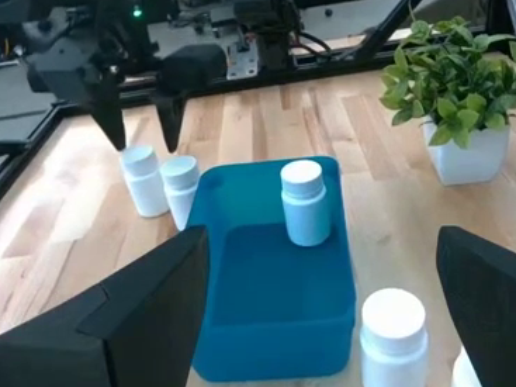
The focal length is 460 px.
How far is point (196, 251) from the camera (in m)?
0.093
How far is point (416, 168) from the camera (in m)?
0.431
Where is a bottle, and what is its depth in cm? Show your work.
Position in the image: (394, 315)
Opposite edges: (362, 349), (428, 349)
Size in the image = 428 - 362 = 66 px
Physical size ~ 3.7 cm
Distance from the camera = focal length * physical size / size in the image = 460 * 3.7 / 66 = 25.8 cm
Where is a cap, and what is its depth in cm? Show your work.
Position in the image: (302, 170)
Opposite edges: (281, 178), (321, 178)
Size in the image = 321 - 281 = 40 px
Physical size ~ 3.2 cm
Distance from the camera = focal length * physical size / size in the image = 460 * 3.2 / 40 = 36.8 cm
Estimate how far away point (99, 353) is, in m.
0.056
